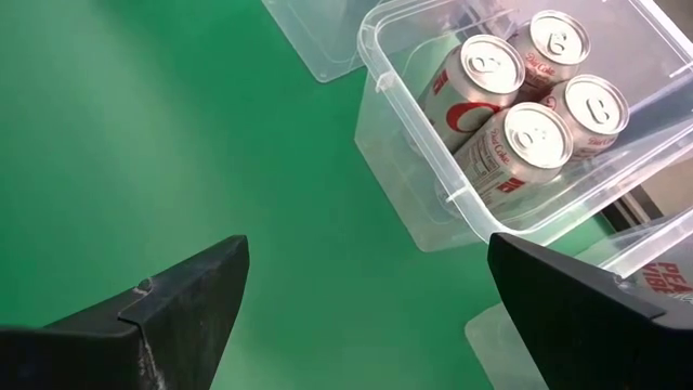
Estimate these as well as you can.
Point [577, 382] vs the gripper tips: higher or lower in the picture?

lower

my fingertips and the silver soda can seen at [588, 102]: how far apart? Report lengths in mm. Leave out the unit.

263

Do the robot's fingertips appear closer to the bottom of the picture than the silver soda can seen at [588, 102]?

yes

